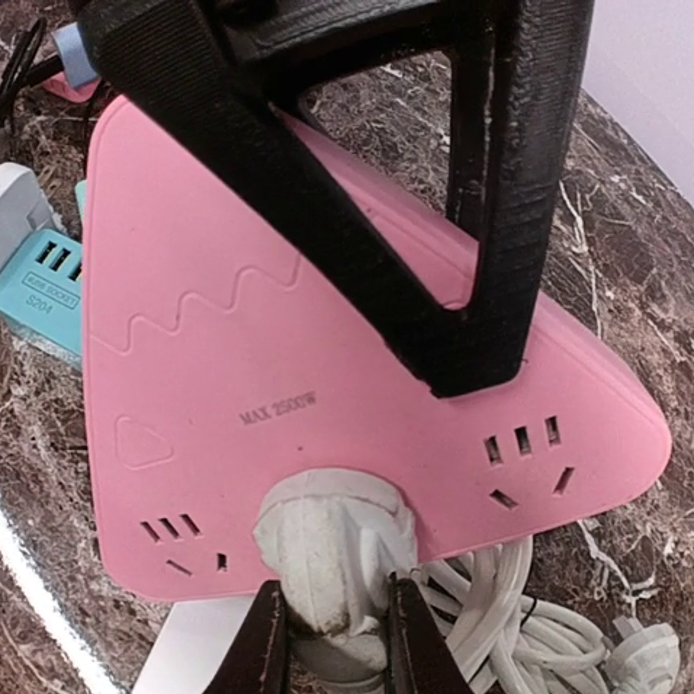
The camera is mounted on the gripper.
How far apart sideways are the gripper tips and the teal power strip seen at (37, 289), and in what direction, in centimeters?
left 14.0cm

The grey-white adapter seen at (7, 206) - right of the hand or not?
no

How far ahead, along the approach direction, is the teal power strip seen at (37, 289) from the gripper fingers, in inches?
approximately 5.1in

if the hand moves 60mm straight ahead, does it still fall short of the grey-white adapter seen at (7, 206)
yes

